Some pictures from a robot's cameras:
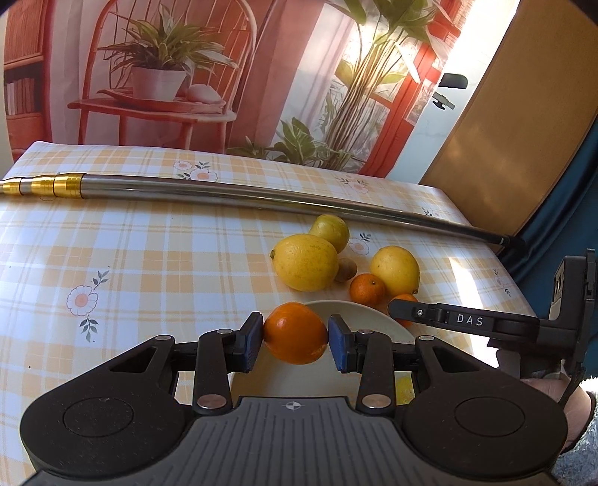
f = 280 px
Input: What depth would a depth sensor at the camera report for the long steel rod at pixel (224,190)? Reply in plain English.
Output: The estimated depth of the long steel rod at pixel (224,190) from the camera is 31.0 cm.
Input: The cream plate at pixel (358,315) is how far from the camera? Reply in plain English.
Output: The cream plate at pixel (358,315) has a depth from the camera of 25.3 cm.
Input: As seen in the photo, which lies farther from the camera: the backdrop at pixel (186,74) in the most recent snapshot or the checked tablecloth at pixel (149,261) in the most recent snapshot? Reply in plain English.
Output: Of the backdrop at pixel (186,74) in the most recent snapshot and the checked tablecloth at pixel (149,261) in the most recent snapshot, the one with the larger depth is the backdrop.
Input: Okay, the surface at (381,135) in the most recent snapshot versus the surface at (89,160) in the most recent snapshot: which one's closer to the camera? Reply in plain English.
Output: In the depth comparison of the surface at (381,135) in the most recent snapshot and the surface at (89,160) in the most recent snapshot, the closer one is the surface at (89,160) in the most recent snapshot.
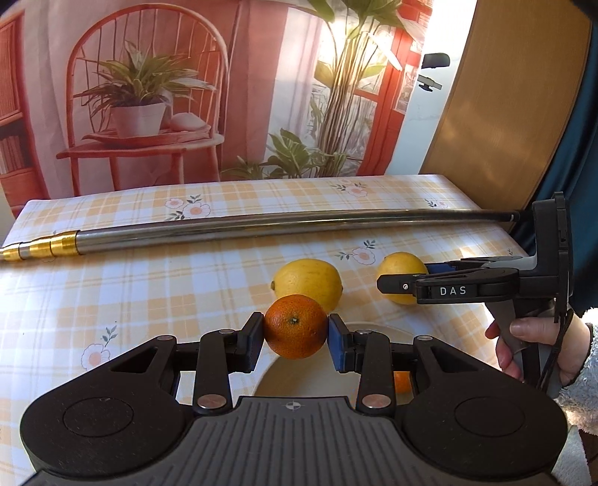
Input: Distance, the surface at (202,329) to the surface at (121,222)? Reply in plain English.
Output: The actual distance between the surface at (202,329) and the surface at (121,222) is close to 19.9 cm.
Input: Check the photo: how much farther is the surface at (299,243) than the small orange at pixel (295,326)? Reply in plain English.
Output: The distance from the camera to the surface at (299,243) exceeds that to the small orange at pixel (295,326) by 21.5 cm.
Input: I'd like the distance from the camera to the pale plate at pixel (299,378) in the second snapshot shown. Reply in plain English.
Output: The pale plate at pixel (299,378) in the second snapshot shown sits 21.1 cm from the camera.
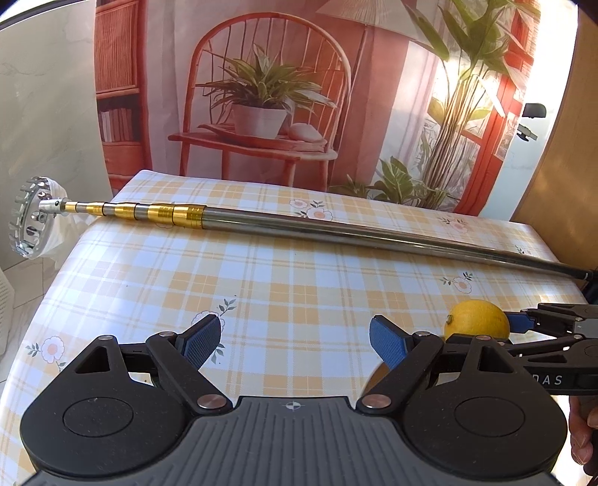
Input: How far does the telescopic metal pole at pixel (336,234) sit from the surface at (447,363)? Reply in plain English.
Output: The Euclidean distance from the surface at (447,363) to the telescopic metal pole at pixel (336,234) measures 26.4 cm.
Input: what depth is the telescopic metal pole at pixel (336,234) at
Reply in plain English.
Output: The range from the camera to the telescopic metal pole at pixel (336,234) is 34.2 cm.
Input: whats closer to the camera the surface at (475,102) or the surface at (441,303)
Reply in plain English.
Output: Between the surface at (475,102) and the surface at (441,303), the one more in the foreground is the surface at (441,303).
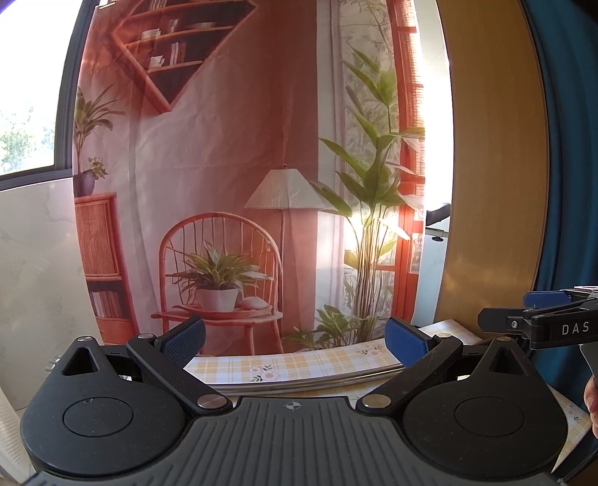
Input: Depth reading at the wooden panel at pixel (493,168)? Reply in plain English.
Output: Along the camera's viewing axis, the wooden panel at pixel (493,168) is 62.3 cm out.
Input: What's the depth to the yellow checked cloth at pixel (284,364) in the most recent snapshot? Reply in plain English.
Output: The distance from the camera to the yellow checked cloth at pixel (284,364) in the most recent snapshot comes out to 62.1 cm.
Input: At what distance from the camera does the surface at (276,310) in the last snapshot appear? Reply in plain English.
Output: The estimated depth of the surface at (276,310) in the last snapshot from the camera is 93.8 cm.
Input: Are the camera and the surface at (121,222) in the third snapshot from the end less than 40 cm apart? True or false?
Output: true
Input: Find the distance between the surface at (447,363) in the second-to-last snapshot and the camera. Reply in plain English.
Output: The z-distance from the camera to the surface at (447,363) in the second-to-last snapshot is 8.5 cm.
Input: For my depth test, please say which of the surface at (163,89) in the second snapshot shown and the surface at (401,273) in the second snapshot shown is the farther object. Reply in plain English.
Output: As for the surface at (163,89) in the second snapshot shown and the surface at (401,273) in the second snapshot shown, the farther away is the surface at (163,89) in the second snapshot shown.
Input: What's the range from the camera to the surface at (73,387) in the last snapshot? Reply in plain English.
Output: The surface at (73,387) in the last snapshot sits 5.2 cm from the camera.
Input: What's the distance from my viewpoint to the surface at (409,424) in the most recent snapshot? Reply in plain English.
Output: Relative to the camera, the surface at (409,424) in the most recent snapshot sits at a depth of 5.0 cm.
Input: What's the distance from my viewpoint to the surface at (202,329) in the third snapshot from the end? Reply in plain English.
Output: In camera coordinates, the surface at (202,329) in the third snapshot from the end has a depth of 23.9 cm.
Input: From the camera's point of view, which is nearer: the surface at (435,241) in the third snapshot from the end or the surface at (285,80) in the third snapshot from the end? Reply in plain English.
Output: Between the surface at (435,241) in the third snapshot from the end and the surface at (285,80) in the third snapshot from the end, the one that comes first in depth is the surface at (435,241) in the third snapshot from the end.
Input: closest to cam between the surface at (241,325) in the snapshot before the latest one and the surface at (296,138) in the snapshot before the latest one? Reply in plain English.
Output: Of the two, the surface at (241,325) in the snapshot before the latest one and the surface at (296,138) in the snapshot before the latest one, the one nearest the camera is the surface at (241,325) in the snapshot before the latest one.
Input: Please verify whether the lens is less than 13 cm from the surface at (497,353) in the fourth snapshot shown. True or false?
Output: true
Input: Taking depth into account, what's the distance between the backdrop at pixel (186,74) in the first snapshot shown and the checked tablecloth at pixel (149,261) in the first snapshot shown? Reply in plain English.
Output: The segment joining the backdrop at pixel (186,74) in the first snapshot shown and the checked tablecloth at pixel (149,261) in the first snapshot shown has a length of 52.7 cm.
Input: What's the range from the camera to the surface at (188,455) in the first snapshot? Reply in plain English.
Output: The distance between the lens and the surface at (188,455) in the first snapshot is 4.2 cm.
